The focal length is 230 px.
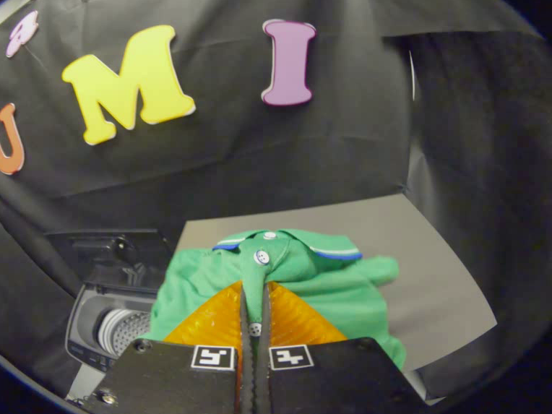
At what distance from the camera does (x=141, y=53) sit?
0.379 metres

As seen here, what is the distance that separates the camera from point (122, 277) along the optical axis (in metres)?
0.426

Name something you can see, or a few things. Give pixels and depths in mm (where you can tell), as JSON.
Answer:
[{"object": "grey table", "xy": [432, 274], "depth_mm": 204}, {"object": "small grey toy washing machine", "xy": [107, 321], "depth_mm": 413}, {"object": "blue-and-white trimmed collar", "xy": [332, 247]}]

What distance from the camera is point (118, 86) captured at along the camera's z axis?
1.373 feet

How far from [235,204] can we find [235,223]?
37.7 cm

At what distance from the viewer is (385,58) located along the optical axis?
0.455 meters

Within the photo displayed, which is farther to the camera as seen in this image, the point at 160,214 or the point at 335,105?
the point at 160,214

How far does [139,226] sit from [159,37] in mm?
691

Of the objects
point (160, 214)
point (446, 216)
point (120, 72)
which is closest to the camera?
point (120, 72)

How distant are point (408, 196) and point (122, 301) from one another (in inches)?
36.44

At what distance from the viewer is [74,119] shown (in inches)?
17.06

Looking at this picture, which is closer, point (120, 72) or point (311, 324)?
point (311, 324)

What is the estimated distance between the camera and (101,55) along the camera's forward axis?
1.118ft

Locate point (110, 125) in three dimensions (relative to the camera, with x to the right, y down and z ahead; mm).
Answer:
(-452, -251, 482)

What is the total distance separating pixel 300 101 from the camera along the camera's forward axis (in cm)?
55.7

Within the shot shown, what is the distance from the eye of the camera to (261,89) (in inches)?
20.41

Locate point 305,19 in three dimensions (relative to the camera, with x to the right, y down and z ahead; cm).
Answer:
(9.4, -54.9, 40.2)

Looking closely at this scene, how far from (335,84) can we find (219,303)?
0.628 meters
